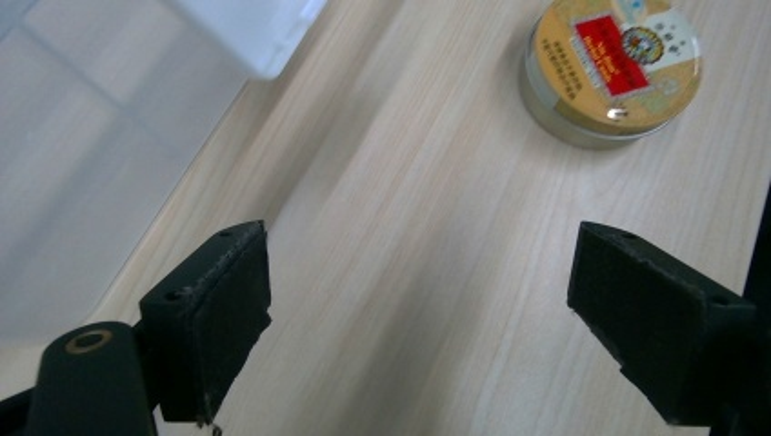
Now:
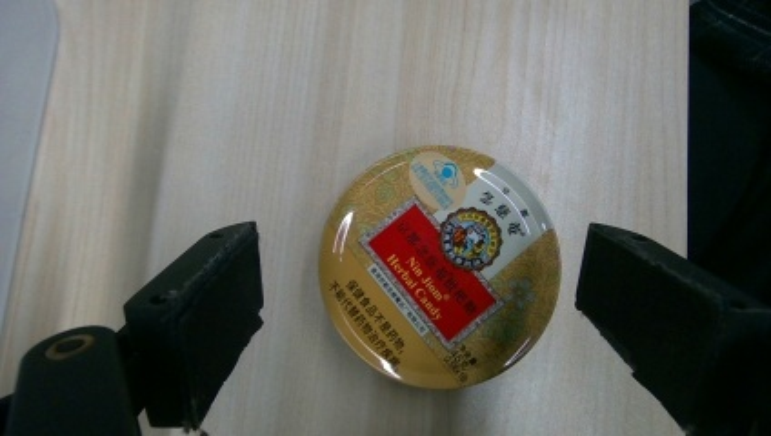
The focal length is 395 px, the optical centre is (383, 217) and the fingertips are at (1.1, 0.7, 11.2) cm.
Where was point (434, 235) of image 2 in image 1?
[618, 35]
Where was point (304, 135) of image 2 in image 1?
out of view
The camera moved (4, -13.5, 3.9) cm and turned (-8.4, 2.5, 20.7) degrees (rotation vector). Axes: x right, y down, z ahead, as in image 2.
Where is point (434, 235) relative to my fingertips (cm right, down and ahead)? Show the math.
In image 1: (618, 35)
Lens distortion: small
With the camera's turn undone = (618, 35) rotated by (8.4, -2.5, -20.7) degrees = (522, -112)
Shift in y = -112 − 235 = -347 px
Pixels from centre = -112 − 217 = -329 px
Depth = (focal length × move down − pixels from centre × move ahead) / shift = (395 × (-13.5) − (-329) × 3.9) / (-347) = (-5332.5 − (-1283.1)) / (-347) = -4049.4 / (-347) = 11.7 cm
Right of the camera = (x − centre x) × depth / focal length = (434 − 383) × 11.7 / 395 = 1.5 cm
Down from the camera = (y − centre y) × depth / focal length = (235 − 217) × 11.7 / 395 = 0.5 cm
Offset = (right, down, depth) − fingertips = (1.5, 0.5, 11.7) − (1.1, 0.7, 11.2) = (0.4, -0.2, 0.5) cm
Between the fingers? yes
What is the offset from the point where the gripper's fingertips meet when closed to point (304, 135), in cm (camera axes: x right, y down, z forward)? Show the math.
In image 1: out of view, so can't triangulate
Depth by eye ≈ 14.2 cm
Right of the camera = (x − centre x) × depth / focal length = (304 − 383) × 14.2 / 395 = -2.8 cm
Down from the camera = (y − centre y) × depth / focal length = (135 − 217) × 14.2 / 395 = -2.9 cm
Offset = (right, down, depth) − fingertips = (-2.8, -2.9, 14.2) − (1.1, 0.7, 11.2) = (-3.9, -3.6, 3.0) cm
Between the fingers? no
